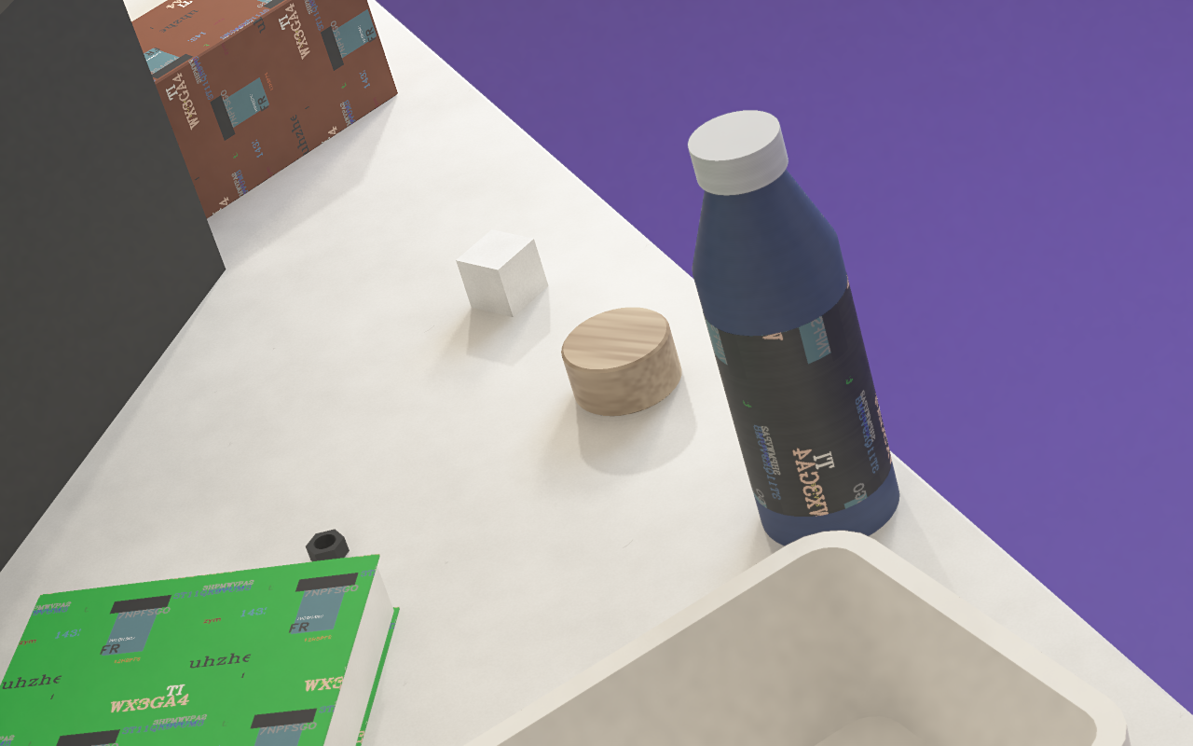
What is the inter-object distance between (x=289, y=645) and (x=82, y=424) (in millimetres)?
215

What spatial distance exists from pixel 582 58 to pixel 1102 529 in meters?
0.923

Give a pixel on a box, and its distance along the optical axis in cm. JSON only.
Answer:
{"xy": [260, 83], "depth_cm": 129.9}

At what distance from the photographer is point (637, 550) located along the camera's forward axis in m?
1.021

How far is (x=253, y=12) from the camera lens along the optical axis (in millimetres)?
1295

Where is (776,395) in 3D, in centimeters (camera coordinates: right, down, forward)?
(5.9, 0.7, 95.9)

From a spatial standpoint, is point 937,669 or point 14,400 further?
point 14,400

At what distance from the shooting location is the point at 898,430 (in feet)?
6.945

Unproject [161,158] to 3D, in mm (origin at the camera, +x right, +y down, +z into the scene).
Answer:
(-180, -89, 1213)

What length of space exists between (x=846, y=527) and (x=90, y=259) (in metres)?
0.350

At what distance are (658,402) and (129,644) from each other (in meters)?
0.219

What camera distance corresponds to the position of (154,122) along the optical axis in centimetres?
120.8

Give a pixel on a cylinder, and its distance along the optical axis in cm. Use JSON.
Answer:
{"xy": [622, 361], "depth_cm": 108.1}

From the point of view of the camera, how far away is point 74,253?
3.790ft

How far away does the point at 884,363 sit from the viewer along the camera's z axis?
2191 mm

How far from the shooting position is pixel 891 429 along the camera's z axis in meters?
2.120

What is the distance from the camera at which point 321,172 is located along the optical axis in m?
1.309

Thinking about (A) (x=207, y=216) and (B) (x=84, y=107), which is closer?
(B) (x=84, y=107)

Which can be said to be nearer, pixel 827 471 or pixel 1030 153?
pixel 827 471
